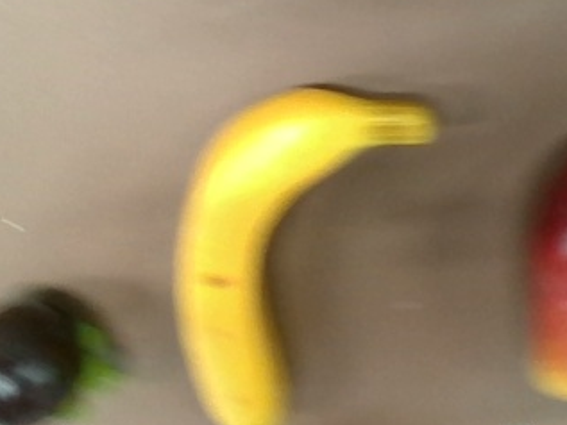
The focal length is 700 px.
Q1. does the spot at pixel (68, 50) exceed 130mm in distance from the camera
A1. Yes

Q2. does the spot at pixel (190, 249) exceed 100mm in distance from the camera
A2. Yes

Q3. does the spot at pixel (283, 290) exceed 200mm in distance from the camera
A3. Yes

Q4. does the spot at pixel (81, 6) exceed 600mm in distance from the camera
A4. No

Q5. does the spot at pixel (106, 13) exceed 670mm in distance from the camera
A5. No

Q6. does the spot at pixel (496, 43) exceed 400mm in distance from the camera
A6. No

